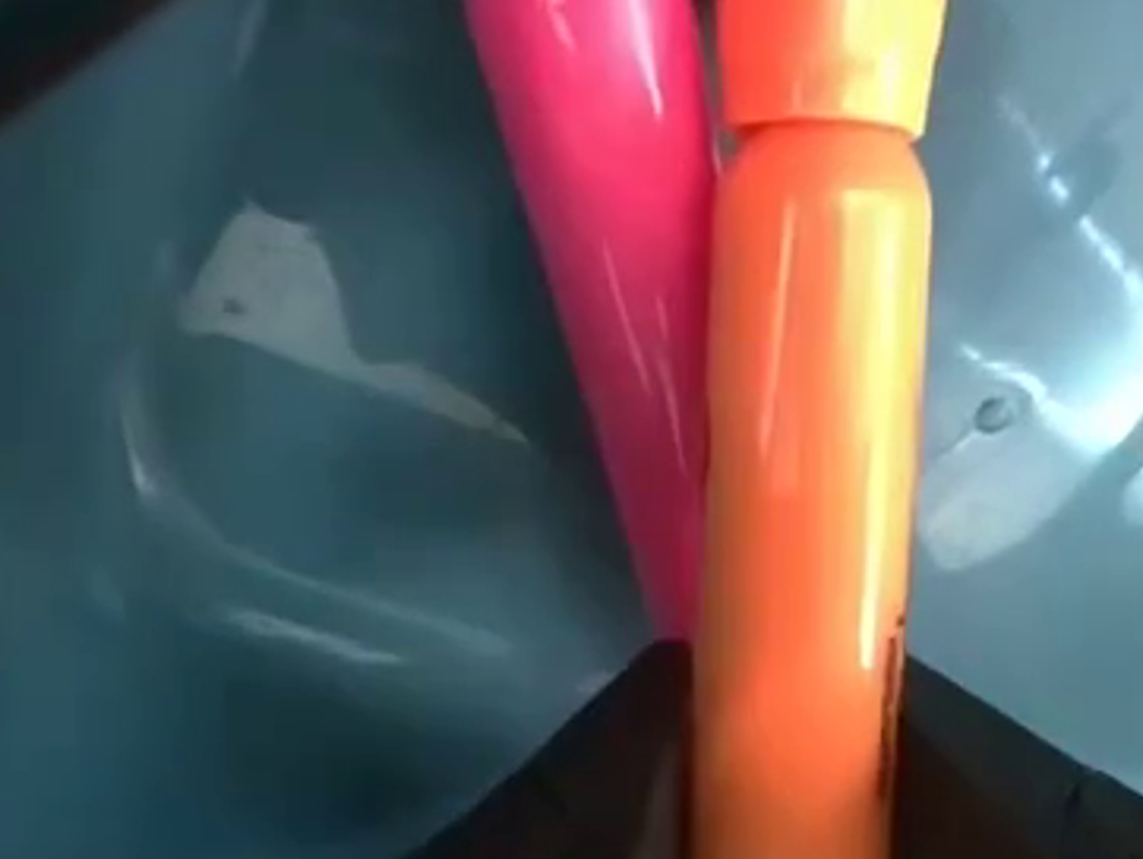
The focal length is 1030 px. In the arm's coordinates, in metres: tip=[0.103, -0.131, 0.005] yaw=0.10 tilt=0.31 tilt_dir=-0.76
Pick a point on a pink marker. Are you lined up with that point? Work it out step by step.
Pink marker: at (585, 222)
Where the gripper would land: (780, 694)
Error right in the image ≈ -0.016 m
Error up in the image ≈ 0.049 m
Image right, in the arm's axes = (cos(yaw), sin(yaw)) = (cos(0.10), sin(0.10)) = (0.995, 0.100)
Image up, in the arm's axes = (-sin(yaw), cos(yaw)) = (-0.100, 0.995)
Move = error right × image right + error up × image up = -0.016 × (0.995, 0.100) + 0.049 × (-0.100, 0.995) = (-0.021, 0.047) m
New position = tip + move = (0.103, -0.131) + (-0.021, 0.047) = (0.082, -0.084) m
Distance to move = √((-0.021)² + 0.047²) = 0.051 m
Lined up (within 0.02 m)? 0.051 ≥ 0.02, so no
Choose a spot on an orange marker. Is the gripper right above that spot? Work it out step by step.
Orange marker: at (809, 412)
Where the gripper would land: (780, 694)
Error right in the image ≈ -0.001 m
Error up in the image ≈ 0.038 m
Image right, in the arm's axes = (cos(yaw), sin(yaw)) = (cos(0.10), sin(0.10)) = (0.995, 0.100)
Image up, in the arm's axes = (-sin(yaw), cos(yaw)) = (-0.100, 0.995)
Move = error right × image right + error up × image up = -0.001 × (0.995, 0.100) + 0.038 × (-0.100, 0.995) = (-0.005, 0.038) m
New position = tip + move = (0.103, -0.131) + (-0.005, 0.038) = (0.098, -0.093) m
Distance to move = √((-0.005)² + 0.038²) = 0.038 m
Lined up (within 0.02 m)? 0.038 ≥ 0.02, so no
